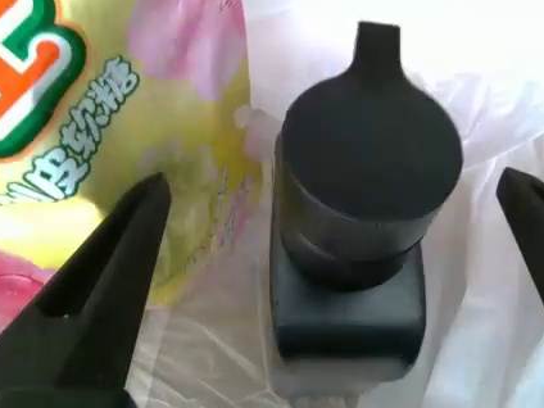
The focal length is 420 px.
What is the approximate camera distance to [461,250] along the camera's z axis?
0.579 ft

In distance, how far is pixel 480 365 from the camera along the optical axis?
0.506ft

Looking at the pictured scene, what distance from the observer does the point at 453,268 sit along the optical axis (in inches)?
6.87

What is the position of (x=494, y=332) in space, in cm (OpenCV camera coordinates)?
(8.8, 5.1, 15.9)

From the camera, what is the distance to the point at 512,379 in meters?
0.151

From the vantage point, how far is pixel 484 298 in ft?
0.541

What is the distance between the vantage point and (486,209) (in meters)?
0.181

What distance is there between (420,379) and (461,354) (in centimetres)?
1.9

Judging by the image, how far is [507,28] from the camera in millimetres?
186

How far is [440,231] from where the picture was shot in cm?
18.3

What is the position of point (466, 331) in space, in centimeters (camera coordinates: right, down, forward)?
(7.7, 5.1, 16.1)

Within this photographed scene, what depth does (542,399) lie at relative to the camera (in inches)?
5.69

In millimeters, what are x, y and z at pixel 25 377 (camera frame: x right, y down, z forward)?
(-38, 27, 67)
